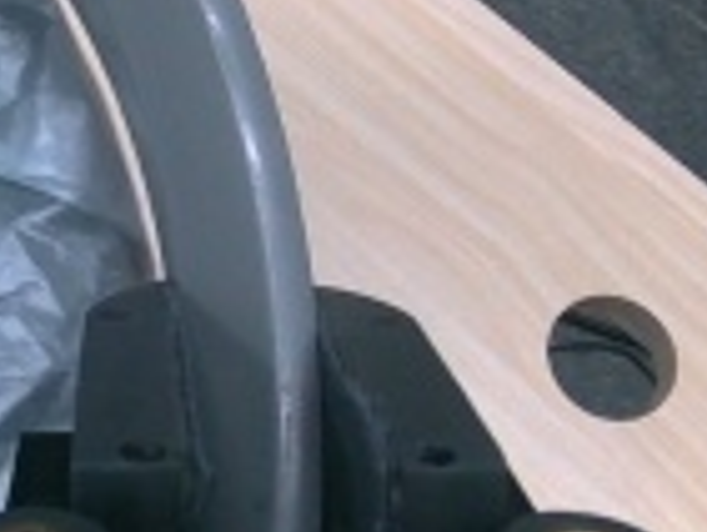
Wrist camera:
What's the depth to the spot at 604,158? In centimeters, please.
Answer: 47.4 centimeters
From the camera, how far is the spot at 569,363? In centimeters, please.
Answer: 44.8 centimeters
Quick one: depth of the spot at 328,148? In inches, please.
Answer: 17.9 inches
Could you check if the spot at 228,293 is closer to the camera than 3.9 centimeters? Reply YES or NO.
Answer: NO
